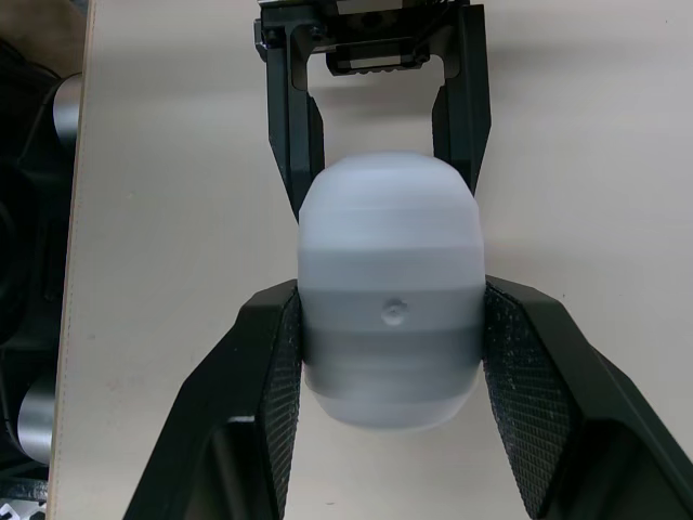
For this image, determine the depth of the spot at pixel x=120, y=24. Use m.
0.226 metres
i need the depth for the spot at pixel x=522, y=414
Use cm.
7.1 centimetres
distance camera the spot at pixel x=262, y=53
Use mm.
149 millimetres
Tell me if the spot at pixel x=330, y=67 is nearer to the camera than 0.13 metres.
no
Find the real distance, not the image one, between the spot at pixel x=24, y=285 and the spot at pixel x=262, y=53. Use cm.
24.7 centimetres
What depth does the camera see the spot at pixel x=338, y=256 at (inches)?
3.3 inches
